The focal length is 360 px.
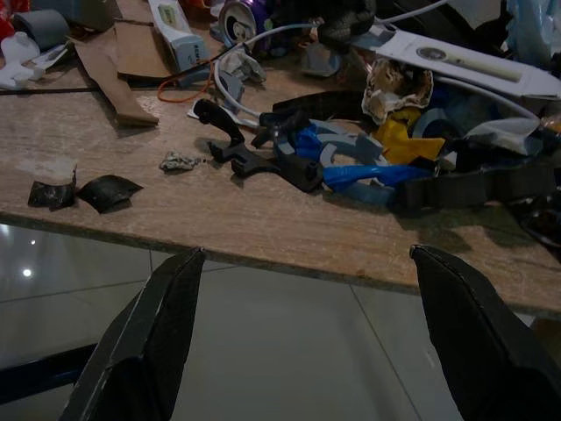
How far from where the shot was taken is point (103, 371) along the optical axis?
0.209ft

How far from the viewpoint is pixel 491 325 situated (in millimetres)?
71

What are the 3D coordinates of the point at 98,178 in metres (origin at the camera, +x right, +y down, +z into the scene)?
(-0.109, -0.018, 0.215)

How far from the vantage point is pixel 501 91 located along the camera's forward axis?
0.973ft

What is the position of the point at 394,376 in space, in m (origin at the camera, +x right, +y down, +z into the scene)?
(0.324, 0.473, 1.003)

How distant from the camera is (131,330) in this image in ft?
0.232

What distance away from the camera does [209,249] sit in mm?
199

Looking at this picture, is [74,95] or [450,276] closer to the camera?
[450,276]

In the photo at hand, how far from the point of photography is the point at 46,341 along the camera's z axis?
0.863 m

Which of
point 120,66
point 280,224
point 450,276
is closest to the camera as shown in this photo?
point 450,276

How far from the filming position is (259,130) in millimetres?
289

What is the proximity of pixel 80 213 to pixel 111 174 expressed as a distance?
35 mm

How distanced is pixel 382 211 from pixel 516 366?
0.188 metres

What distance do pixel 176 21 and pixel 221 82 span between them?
0.099 metres

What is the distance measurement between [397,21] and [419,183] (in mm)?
255

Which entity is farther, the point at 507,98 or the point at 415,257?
the point at 507,98

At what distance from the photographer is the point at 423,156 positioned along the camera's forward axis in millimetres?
284

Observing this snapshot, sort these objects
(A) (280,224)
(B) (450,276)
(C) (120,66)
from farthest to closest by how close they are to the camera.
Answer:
(C) (120,66), (A) (280,224), (B) (450,276)

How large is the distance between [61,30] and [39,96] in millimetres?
91

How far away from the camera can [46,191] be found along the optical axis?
0.661 ft

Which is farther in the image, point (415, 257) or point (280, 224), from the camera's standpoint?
point (280, 224)

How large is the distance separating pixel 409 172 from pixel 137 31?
318mm

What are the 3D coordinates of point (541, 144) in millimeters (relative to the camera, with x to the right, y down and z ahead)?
(198, -49, 269)
